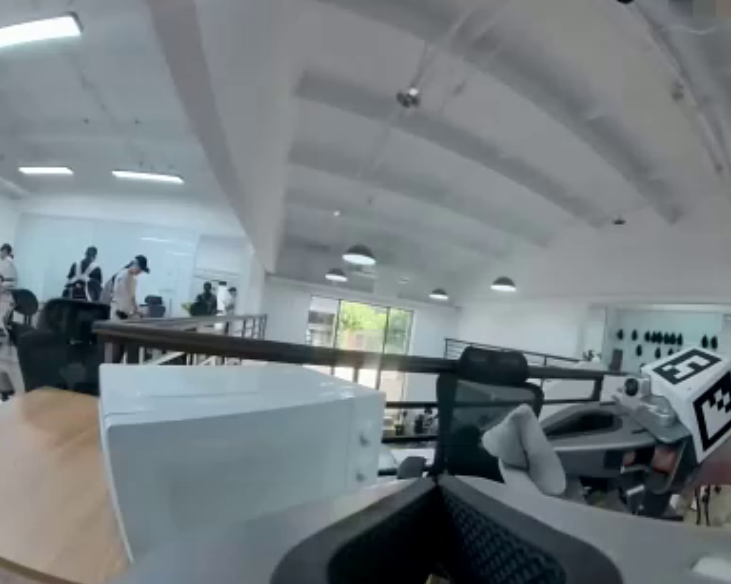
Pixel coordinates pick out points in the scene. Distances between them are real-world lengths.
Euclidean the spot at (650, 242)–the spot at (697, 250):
0.8 meters
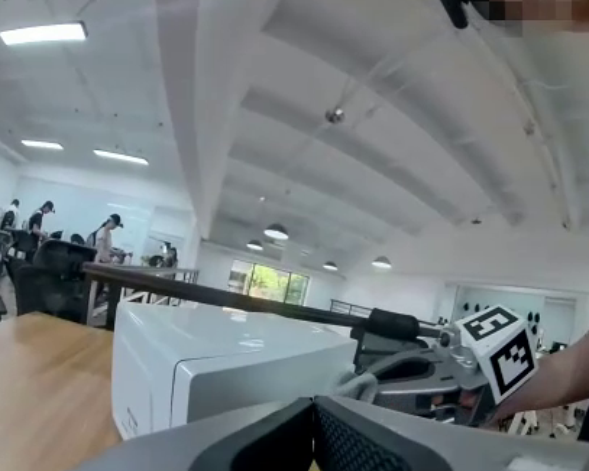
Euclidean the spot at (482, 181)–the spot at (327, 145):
2.7 meters
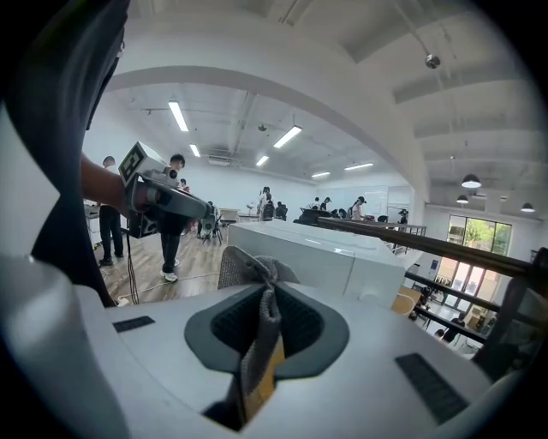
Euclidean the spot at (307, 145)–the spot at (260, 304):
5.3 meters
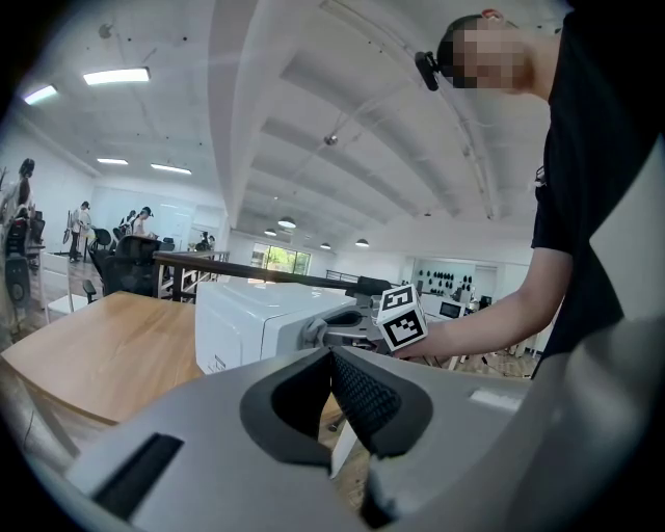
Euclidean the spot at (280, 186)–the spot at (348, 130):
2.9 meters
